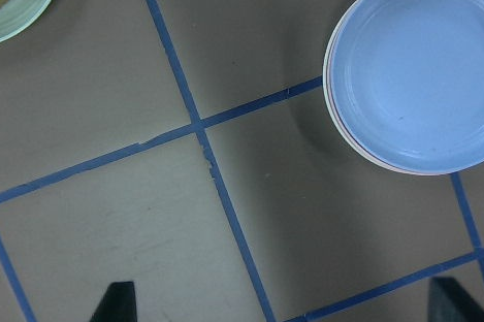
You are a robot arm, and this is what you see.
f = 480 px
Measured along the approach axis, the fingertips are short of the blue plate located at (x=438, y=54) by 341 millimeters.
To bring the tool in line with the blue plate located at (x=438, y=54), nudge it right.
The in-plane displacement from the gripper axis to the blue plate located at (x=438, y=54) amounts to 189 millimeters to the right and 87 millimeters up.
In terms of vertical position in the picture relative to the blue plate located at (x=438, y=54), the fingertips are further down.
